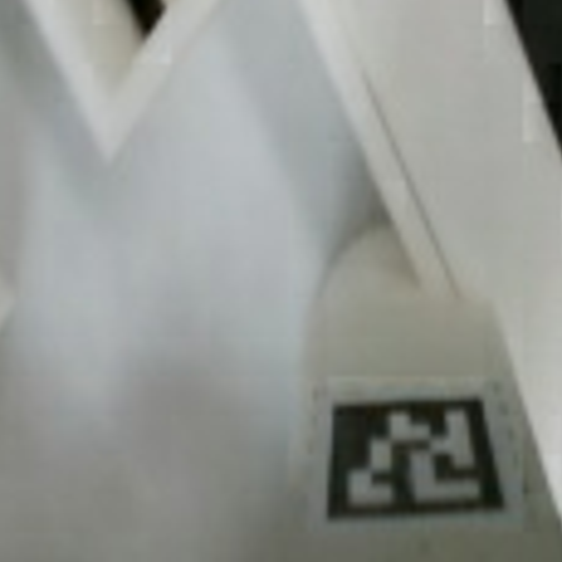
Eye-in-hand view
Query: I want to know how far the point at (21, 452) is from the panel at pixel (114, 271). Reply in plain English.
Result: I get 0.029 m.
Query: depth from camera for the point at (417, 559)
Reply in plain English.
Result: Close to 0.072 m.
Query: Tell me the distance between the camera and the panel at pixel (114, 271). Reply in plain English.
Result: The camera is 0.154 m from the panel at pixel (114, 271).
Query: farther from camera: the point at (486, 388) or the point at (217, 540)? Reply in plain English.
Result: That would be the point at (217, 540).
